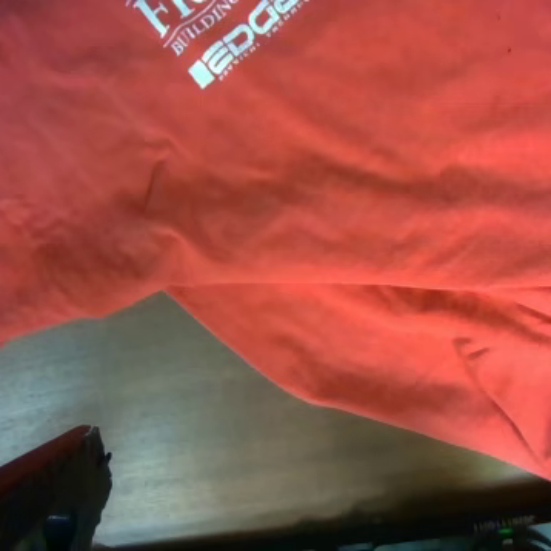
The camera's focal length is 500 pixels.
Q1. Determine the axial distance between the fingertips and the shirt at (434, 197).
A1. 24.3 centimeters

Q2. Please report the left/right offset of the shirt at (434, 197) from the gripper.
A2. Right 6.1 centimeters

